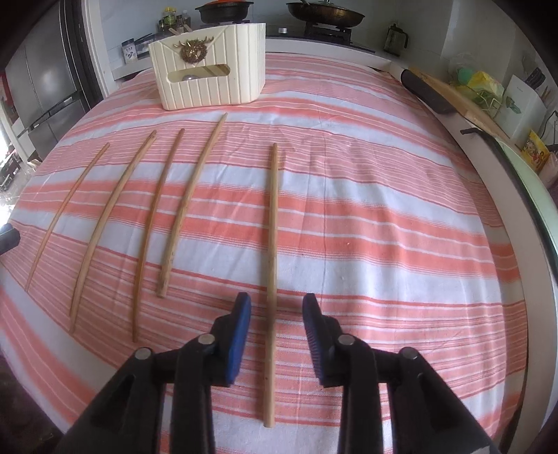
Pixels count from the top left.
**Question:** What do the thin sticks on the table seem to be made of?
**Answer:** Wood or bamboo

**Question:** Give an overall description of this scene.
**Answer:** A table covered with a red and white striped cloth has several thin sticks lying on it, with a white ridged container at the far end. Two dark gripper fingers reach in from the bottom of the view. Behind the table is a kitchen counter with pans on a stove.

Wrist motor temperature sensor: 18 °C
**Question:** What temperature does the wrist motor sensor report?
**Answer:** 18 °C

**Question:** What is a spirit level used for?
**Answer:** It is used to check whether a surface is perfectly horizontal or vertical.

**Question:** What depth does the camera see the holder located at (x=209, y=73) at?
**Answer:** The camera is 21.3 cm from the holder located at (x=209, y=73).

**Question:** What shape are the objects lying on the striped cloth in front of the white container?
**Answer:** They are long, thin and rod-like.

